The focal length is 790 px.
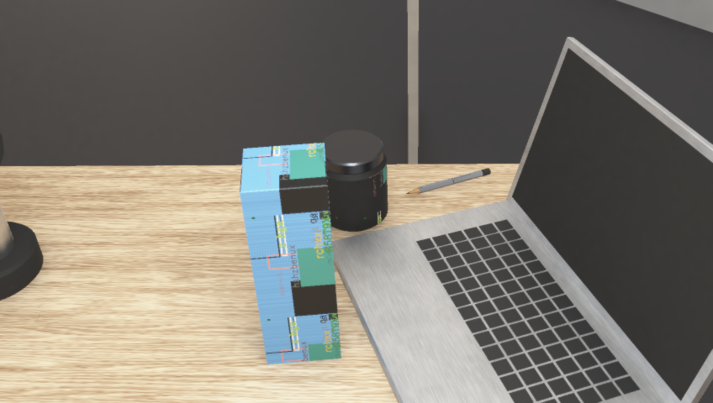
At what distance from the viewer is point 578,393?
0.71m

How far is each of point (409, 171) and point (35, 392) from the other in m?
0.51

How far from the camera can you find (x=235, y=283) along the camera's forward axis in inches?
33.92

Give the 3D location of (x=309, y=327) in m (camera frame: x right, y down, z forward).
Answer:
(-0.043, 0.117, 0.739)

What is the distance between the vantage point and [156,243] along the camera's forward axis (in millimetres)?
922

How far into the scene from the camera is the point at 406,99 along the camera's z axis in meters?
2.91

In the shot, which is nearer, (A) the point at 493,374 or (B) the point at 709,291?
(B) the point at 709,291

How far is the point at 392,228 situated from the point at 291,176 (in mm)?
272

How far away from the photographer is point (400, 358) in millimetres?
749

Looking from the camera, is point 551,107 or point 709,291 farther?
point 551,107

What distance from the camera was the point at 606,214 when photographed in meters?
0.78

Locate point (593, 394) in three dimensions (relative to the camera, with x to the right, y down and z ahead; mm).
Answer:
(210, 171, 704)

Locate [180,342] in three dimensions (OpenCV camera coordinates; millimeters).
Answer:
(-176, 142, 794)

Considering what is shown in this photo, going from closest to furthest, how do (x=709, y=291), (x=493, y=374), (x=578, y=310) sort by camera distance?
(x=709, y=291)
(x=493, y=374)
(x=578, y=310)

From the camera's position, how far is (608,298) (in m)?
0.77

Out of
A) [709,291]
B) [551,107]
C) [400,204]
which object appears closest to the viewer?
[709,291]

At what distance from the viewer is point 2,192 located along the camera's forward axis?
1020 millimetres

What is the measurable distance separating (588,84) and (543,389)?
309 mm

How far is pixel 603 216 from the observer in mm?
781

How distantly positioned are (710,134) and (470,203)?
1985mm

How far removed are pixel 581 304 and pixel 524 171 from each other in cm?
18.0

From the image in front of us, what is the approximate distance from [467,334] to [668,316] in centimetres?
18.4

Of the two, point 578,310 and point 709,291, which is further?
point 578,310
